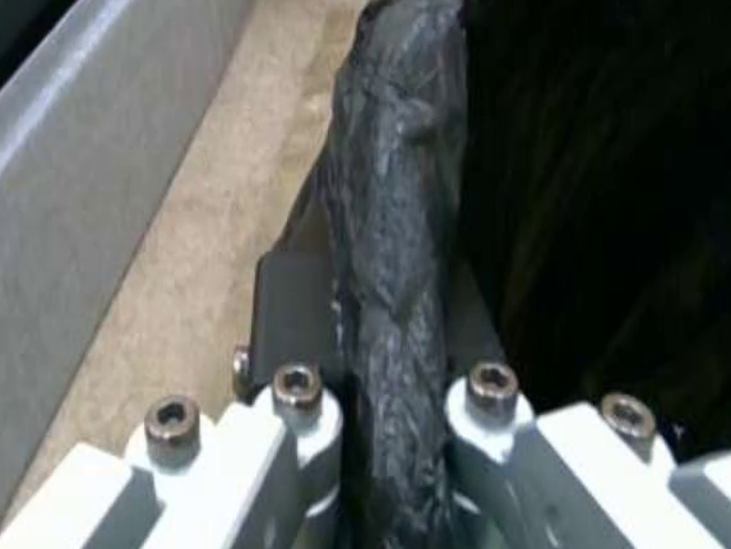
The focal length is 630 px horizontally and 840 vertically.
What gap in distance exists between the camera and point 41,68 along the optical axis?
1.640 ft

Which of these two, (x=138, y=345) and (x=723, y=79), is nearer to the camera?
(x=723, y=79)

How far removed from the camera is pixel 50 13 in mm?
541

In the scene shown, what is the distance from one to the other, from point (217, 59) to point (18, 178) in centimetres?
38.9

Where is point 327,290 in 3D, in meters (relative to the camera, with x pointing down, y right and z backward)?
(0.002, -0.007, -0.111)

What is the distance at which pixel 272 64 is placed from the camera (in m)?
0.833

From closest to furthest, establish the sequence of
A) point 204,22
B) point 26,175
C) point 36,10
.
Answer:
point 26,175 < point 36,10 < point 204,22

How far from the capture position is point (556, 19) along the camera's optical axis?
6.38 inches

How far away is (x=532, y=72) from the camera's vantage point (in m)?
0.168

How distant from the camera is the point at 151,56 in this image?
0.627 metres

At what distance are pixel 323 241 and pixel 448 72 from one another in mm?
32

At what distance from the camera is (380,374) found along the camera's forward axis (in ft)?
0.311

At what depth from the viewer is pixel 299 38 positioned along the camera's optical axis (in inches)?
34.17

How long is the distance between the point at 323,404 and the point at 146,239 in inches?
23.57

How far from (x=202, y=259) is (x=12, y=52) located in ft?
0.751

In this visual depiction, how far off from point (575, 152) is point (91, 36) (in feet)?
1.576

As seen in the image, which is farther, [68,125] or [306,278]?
[68,125]

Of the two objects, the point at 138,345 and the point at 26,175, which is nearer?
the point at 26,175

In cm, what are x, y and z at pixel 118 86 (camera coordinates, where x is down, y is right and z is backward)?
(-13.5, -23.7, -57.0)

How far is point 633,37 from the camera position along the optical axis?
17.6 cm

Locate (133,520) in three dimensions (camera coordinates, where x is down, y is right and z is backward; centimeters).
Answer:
(2.4, -3.0, -7.9)

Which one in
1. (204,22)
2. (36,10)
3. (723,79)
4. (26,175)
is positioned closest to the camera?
(723,79)

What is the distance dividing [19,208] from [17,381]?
10.1 cm
